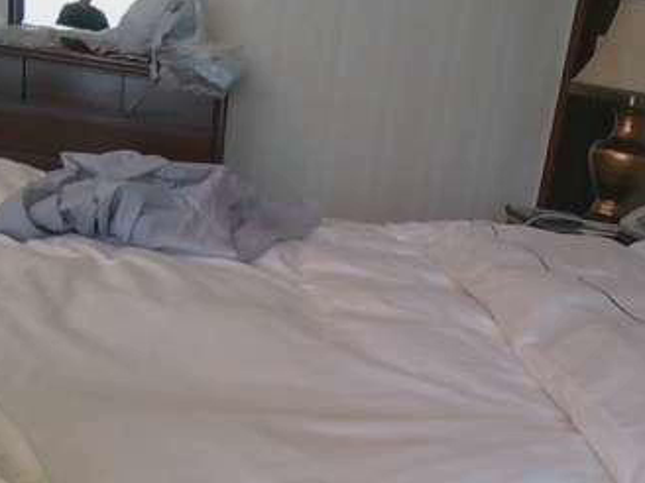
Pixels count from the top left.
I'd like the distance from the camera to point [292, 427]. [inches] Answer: 26.1 inches.
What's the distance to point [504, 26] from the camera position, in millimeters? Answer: 3745 millimeters.
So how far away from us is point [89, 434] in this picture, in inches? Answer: 24.4 inches.
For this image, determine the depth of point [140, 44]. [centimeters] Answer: 325.6 centimeters.
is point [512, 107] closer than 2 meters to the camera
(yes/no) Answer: No.
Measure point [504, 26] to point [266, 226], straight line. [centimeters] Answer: 267.5 centimeters.
